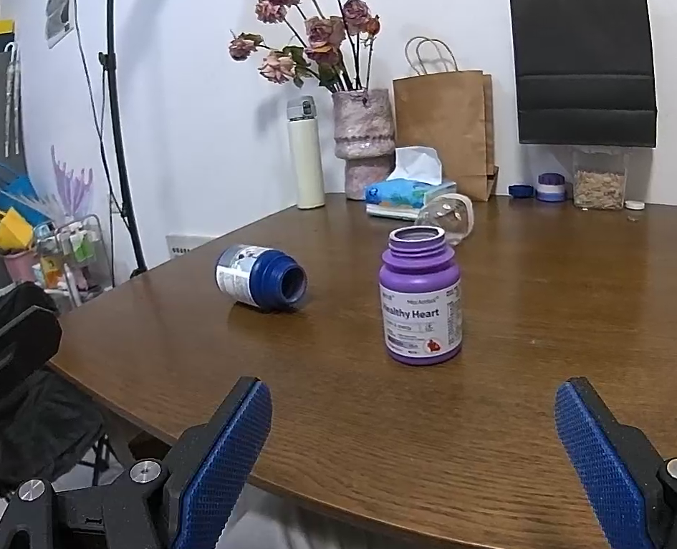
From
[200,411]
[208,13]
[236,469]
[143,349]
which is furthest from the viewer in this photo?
[208,13]

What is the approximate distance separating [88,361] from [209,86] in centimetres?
104.2

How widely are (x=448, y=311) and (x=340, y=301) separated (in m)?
0.169

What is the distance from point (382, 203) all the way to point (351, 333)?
1.324 ft

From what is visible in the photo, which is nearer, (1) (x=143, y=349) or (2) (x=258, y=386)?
(2) (x=258, y=386)

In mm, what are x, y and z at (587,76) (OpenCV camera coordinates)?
(399, -330, 587)

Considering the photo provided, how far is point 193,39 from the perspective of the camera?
118.1 centimetres

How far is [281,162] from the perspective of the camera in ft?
3.807

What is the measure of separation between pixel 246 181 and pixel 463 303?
0.965 m

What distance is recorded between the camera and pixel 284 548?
1.168 feet

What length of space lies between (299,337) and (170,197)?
1.261 m

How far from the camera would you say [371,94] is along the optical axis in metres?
0.838

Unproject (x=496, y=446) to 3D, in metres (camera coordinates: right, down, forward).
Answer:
(0.091, 0.104, 0.236)

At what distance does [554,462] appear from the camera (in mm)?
212

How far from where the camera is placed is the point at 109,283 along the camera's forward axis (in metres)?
1.917

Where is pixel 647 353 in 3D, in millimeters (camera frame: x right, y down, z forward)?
(242, 66, 283)

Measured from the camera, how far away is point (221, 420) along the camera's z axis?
0.313 feet

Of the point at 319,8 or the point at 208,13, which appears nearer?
the point at 319,8

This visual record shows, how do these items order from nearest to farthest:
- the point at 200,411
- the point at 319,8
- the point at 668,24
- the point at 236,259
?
the point at 200,411, the point at 236,259, the point at 668,24, the point at 319,8

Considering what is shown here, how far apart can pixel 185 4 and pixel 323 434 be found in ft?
4.551

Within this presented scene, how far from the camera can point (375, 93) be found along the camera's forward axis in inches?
33.15

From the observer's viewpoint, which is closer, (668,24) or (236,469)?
(236,469)

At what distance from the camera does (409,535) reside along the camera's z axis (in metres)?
0.192
